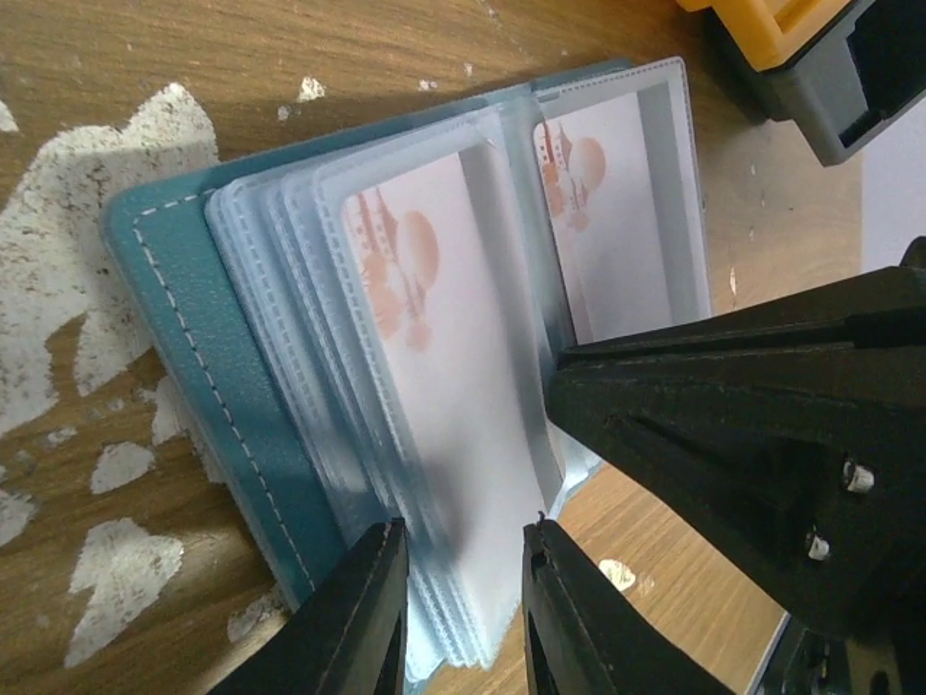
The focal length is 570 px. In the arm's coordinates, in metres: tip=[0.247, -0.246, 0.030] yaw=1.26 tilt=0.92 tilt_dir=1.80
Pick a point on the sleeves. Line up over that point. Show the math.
Sleeves: at (436, 377)
Where the gripper would land: (439, 548)
Offset right in the picture ~ 0.001 m
Offset up in the picture ~ 0.030 m
Picture right, in the arm's axes = (cos(yaw), sin(yaw)) = (cos(1.26), sin(1.26)) = (0.306, 0.952)
Picture up, in the arm's axes = (-sin(yaw), cos(yaw)) = (-0.952, 0.306)
Move = offset right * picture right + offset up * picture up = 0.001 * (0.306, 0.952) + 0.030 * (-0.952, 0.306) = (-0.028, 0.010) m
Target = tip + move = (0.247, -0.246) + (-0.028, 0.010) = (0.219, -0.236) m
Distance to move = sqrt((-0.028)**2 + 0.010**2) = 0.030 m
Lined up before moving (within 0.02 m)? 0.030 >= 0.02, so no
